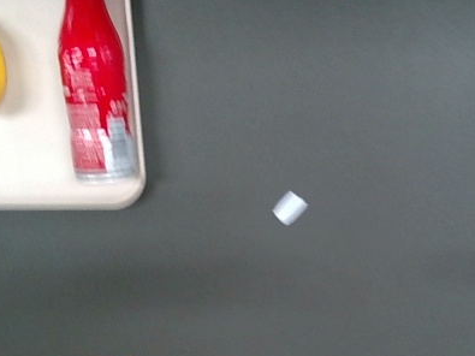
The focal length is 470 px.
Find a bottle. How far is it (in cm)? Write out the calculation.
Location: (91, 57)
Edges: (60, 66), (124, 58)
Span in pixels = √((124 − 60)² + (66 − 58)²) = 64 px
True span ≈ 5.0 cm
Distance from the camera = focal length × true span ÷ span in pixels = 470 × 5.0 ÷ 64 = 36.7 cm
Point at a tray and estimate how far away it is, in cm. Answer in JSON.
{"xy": [3, 156], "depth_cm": 43.9}
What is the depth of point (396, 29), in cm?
41.6
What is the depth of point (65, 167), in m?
0.441
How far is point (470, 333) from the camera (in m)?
0.500
